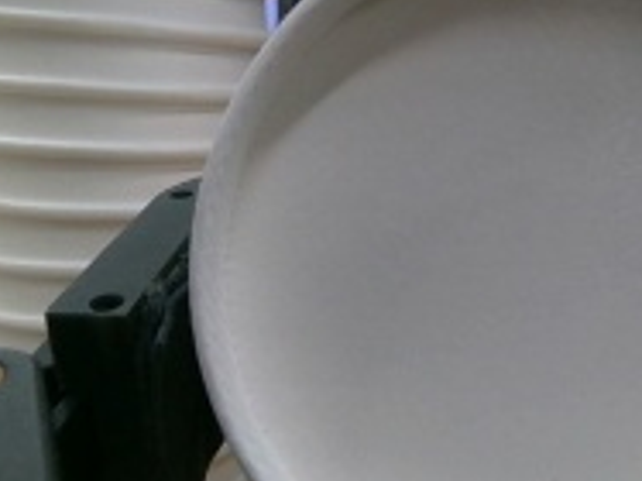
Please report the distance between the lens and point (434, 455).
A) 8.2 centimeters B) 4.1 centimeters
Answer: A
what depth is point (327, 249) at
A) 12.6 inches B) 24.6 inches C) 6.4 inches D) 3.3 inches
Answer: D
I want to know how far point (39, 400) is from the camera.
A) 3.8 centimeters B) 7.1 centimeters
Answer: B
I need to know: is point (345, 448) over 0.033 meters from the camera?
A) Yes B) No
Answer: A
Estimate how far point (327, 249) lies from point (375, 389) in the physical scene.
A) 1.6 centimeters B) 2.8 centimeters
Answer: A
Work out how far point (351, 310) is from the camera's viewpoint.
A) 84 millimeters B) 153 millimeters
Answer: A
